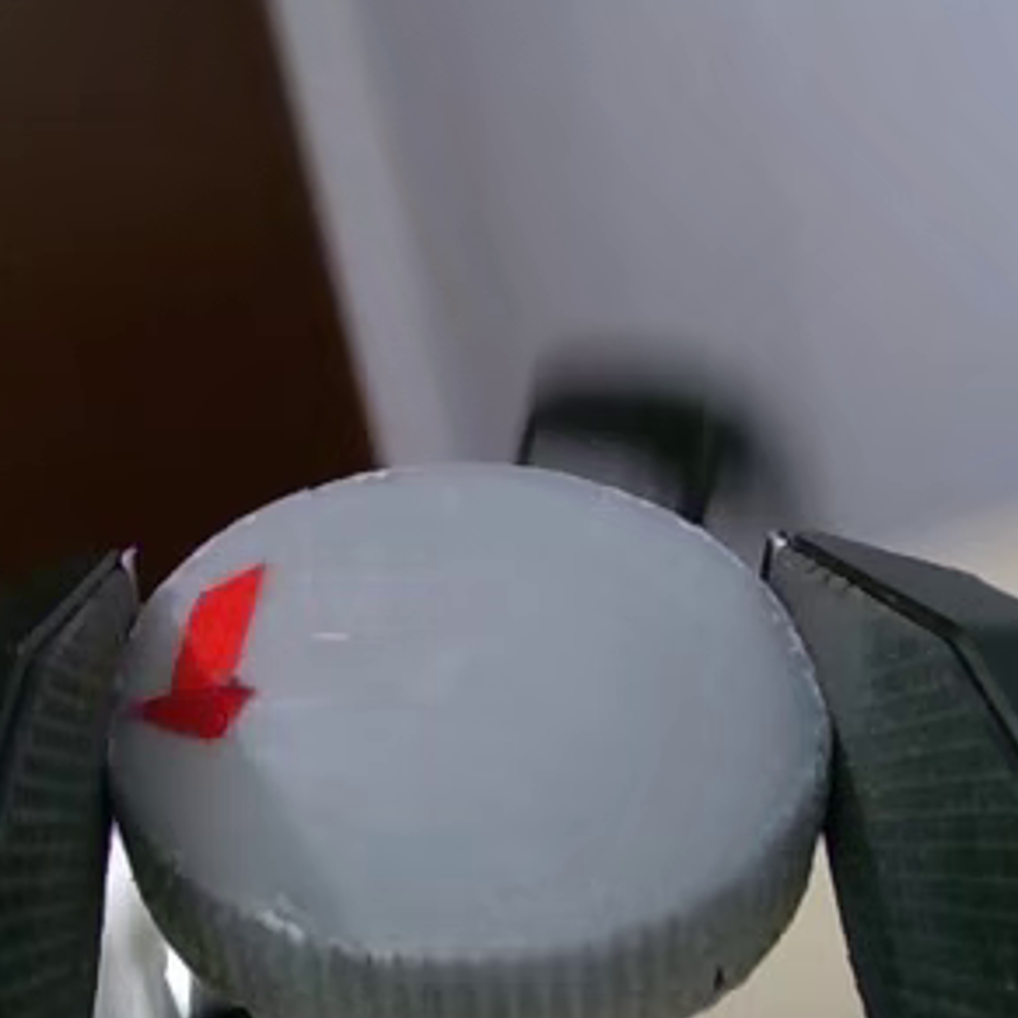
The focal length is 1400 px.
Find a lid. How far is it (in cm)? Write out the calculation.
Location: (467, 760)
Opposite edges: (113, 767), (823, 767)
Apparent size = 823 - 113 = 710 px
Real size ≈ 4.5 cm
Distance from the camera = focal length · real size / apparent size = 1400 · 4.5 / 710 = 8.9 cm
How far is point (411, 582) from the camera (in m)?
0.100
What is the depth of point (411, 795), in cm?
8.5
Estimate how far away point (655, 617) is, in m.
0.097
